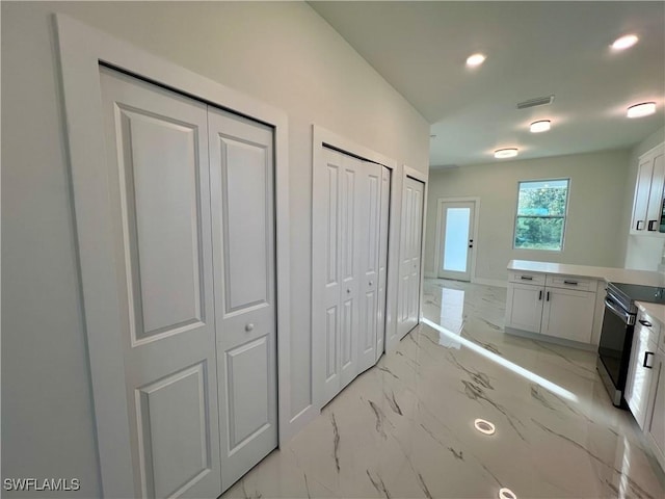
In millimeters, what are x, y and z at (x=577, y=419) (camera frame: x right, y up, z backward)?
(1828, -1269, -2031)

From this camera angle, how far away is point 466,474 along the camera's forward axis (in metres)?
1.56

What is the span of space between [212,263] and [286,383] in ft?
3.04

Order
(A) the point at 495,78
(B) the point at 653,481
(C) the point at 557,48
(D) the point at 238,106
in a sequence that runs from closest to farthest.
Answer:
1. (D) the point at 238,106
2. (B) the point at 653,481
3. (C) the point at 557,48
4. (A) the point at 495,78

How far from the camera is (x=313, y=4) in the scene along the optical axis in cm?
163

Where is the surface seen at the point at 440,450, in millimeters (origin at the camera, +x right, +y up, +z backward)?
(684, -1278, -1729)

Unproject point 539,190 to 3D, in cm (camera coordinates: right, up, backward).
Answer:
(430, 122, -564)

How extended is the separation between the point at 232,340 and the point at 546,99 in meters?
3.67

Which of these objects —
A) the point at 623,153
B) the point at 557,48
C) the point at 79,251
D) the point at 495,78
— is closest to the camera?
the point at 79,251

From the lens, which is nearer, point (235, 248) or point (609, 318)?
point (235, 248)

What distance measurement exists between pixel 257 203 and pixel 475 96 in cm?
265

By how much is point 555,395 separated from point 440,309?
226cm

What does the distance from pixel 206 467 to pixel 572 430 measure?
2.39 metres

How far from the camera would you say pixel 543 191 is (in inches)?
221

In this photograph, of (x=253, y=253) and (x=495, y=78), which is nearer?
(x=253, y=253)

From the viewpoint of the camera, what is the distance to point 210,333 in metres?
1.30

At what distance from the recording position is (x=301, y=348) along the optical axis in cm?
183

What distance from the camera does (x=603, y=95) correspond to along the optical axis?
8.87ft

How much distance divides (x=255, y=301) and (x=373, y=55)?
80.6 inches

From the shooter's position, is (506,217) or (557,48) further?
(506,217)

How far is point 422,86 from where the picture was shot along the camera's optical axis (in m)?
2.60

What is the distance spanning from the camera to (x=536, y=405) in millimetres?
2174

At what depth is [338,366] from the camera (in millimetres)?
2229
